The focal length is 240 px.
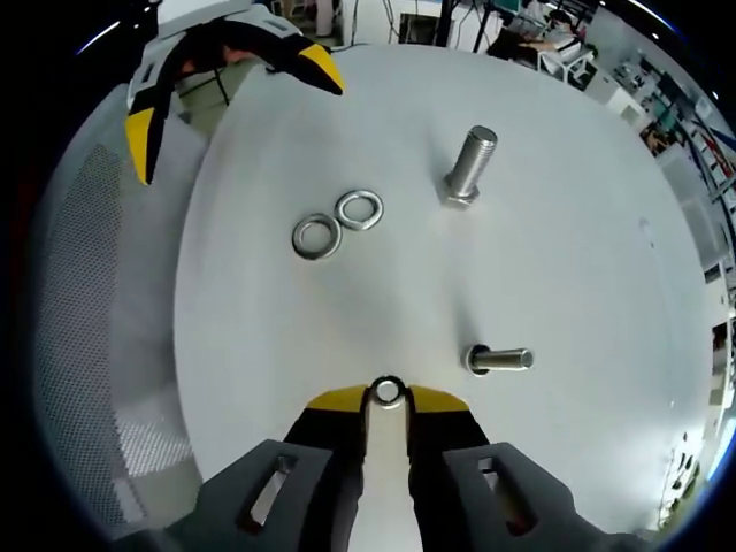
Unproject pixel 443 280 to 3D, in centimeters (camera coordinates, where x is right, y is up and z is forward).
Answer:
(4.3, 0.1, 15.7)

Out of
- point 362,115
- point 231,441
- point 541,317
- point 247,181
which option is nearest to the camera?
point 231,441

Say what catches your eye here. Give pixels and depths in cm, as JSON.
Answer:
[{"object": "small bolt", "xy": [497, 360], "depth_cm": 10.7}, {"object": "small washer", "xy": [390, 392], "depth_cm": 12.2}]

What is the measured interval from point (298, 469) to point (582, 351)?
211mm

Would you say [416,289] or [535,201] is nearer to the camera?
[416,289]

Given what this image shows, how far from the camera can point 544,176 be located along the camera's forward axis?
194 millimetres

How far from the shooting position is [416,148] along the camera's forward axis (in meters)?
0.194

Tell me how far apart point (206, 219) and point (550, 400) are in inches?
12.40

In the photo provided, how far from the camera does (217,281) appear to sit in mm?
154

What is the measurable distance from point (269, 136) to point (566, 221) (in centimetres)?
30.7

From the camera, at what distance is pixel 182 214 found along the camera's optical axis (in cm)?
17.6

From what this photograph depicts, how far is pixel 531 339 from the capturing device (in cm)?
14.5

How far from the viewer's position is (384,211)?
0.172 m

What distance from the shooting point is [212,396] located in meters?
0.128

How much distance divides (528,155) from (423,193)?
14.7cm

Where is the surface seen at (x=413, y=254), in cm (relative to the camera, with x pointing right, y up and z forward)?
(2.4, 1.8, 16.2)

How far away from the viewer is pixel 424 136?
0.201 metres

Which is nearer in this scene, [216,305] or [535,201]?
[216,305]
